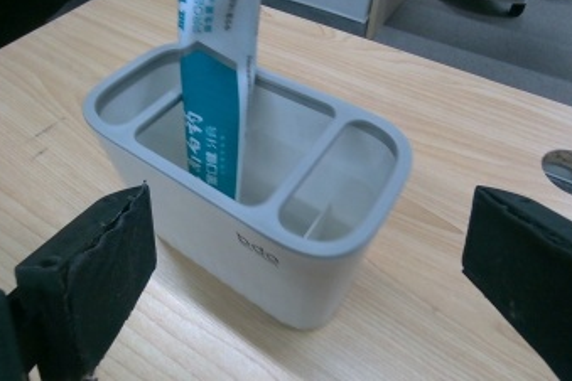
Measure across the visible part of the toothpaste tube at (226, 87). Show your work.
Actual size: about 3.4 cm
Edge pixels: (183, 87), (252, 87)
Size in pixels = 252 - 183 = 69 px
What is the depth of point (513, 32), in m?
1.448
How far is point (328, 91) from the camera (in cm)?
35.2
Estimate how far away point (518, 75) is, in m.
1.291
